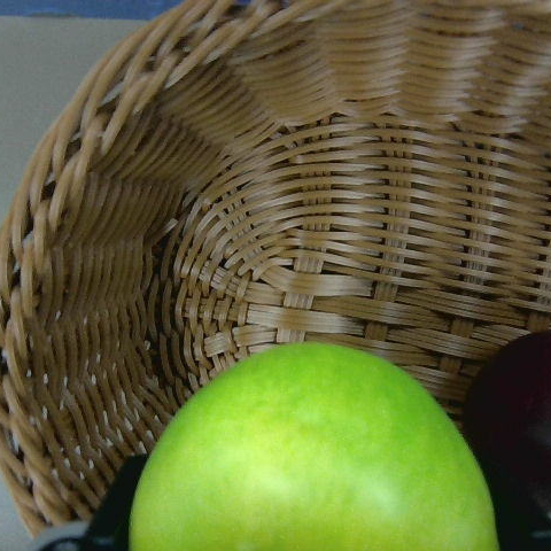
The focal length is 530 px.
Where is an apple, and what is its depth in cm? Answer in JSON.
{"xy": [313, 447], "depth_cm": 13.4}
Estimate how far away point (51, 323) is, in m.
0.165
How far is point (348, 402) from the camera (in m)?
0.144
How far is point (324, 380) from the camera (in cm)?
14.9
